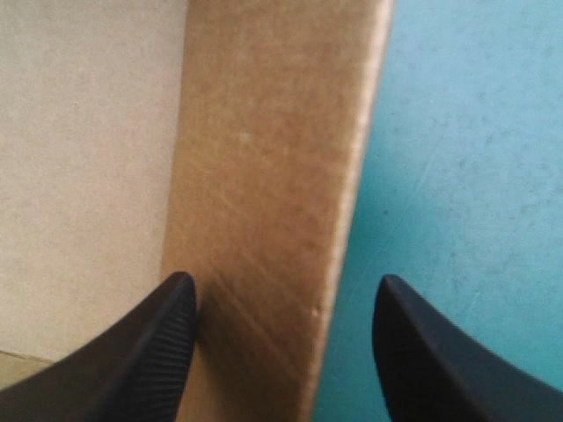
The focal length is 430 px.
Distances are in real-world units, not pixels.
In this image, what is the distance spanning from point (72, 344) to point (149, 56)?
5.32 inches

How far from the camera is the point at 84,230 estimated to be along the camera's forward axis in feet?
0.632

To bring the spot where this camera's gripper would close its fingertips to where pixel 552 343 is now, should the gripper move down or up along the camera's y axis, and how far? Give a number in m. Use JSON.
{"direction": "down", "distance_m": 0.029}

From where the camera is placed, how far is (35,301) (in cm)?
20.1

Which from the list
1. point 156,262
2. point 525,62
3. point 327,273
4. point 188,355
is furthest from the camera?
point 156,262

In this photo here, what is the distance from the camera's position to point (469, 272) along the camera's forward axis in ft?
0.579

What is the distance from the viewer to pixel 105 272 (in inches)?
7.66

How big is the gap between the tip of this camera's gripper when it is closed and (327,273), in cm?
4.4

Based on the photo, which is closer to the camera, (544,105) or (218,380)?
(218,380)

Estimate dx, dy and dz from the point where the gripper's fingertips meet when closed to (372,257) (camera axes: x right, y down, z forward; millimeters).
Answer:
(37, -5, 58)

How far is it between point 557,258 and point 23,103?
0.228 m

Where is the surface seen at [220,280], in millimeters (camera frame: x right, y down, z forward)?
(-17, 26, 123)

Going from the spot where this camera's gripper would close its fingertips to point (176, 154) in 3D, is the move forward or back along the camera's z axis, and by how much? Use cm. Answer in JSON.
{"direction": "forward", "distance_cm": 5.2}

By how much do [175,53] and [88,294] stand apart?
0.373 feet

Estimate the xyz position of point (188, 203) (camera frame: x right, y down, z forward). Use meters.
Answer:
(-0.033, 0.005, 0.154)

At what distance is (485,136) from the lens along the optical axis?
168 millimetres

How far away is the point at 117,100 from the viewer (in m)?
0.182

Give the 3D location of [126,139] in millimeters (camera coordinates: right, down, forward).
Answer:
(-65, -22, 184)

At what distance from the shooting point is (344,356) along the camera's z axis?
0.615 ft

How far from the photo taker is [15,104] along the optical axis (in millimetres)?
188

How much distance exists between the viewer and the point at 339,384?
0.190 metres

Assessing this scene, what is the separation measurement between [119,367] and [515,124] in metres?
0.159

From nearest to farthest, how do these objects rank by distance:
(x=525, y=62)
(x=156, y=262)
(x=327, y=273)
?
1. (x=327, y=273)
2. (x=525, y=62)
3. (x=156, y=262)

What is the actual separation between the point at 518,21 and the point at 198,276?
14.7 cm

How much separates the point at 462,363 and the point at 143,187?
14.5 centimetres

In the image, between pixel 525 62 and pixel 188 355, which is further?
pixel 525 62
